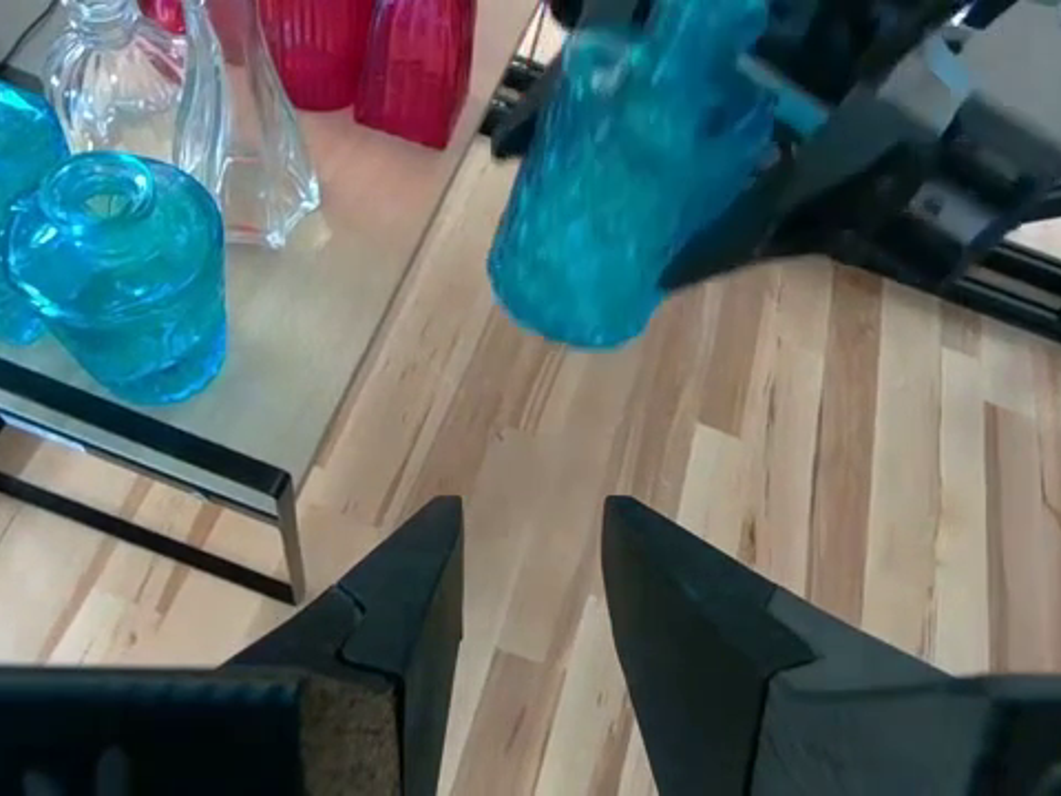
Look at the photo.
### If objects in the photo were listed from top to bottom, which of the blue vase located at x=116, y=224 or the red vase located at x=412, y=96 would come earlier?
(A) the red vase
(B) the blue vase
(A) the red vase

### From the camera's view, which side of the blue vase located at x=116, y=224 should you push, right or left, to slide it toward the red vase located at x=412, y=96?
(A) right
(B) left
(B) left

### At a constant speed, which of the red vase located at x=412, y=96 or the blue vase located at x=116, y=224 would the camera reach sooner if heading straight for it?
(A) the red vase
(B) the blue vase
(B) the blue vase

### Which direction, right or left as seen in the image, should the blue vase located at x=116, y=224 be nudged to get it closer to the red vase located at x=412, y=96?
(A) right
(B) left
(A) right

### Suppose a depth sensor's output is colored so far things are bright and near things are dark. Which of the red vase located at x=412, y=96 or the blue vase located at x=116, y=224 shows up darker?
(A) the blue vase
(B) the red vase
(A) the blue vase

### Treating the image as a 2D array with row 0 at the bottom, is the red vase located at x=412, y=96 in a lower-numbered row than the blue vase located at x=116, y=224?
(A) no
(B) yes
(A) no

